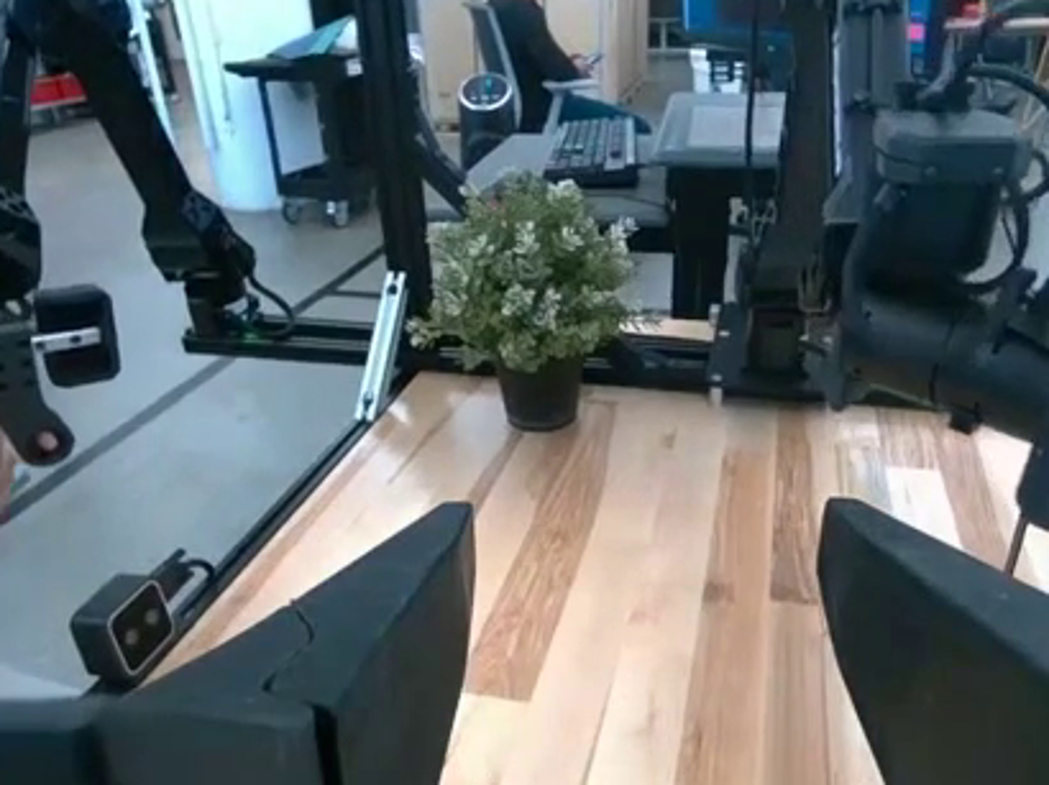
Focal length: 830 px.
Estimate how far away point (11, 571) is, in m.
2.034
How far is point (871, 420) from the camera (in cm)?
75.7
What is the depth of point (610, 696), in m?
0.477
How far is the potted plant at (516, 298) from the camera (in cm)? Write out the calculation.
Physical size ≈ 16.1 cm
Opposite edges: (480, 363), (578, 189)
Size in the image = √((578 − 480)² + (363 − 189)²) = 200 px
Distance from the camera = focal length × physical size ÷ size in the image = 830 × 16.1 ÷ 200 = 66.8 cm
